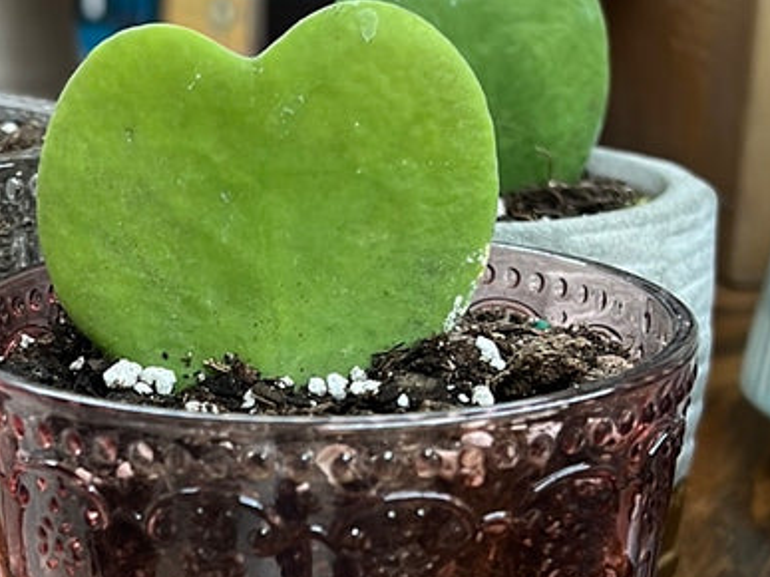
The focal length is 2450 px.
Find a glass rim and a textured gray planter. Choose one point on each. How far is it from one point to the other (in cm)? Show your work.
Glass rim: at (337, 422), depth ≈ 30.8 cm
Textured gray planter: at (645, 243), depth ≈ 42.5 cm
Difference in the image plane ≈ 6.6 cm
Depth difference = 42.5 - 30.8 = 11.7 cm
Distance = √(difference in the image plane² + depth difference²) = √(6.6² + 11.7²) = 13.4 cm
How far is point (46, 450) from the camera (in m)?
0.322
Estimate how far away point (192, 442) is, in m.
0.312
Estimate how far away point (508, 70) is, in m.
0.439
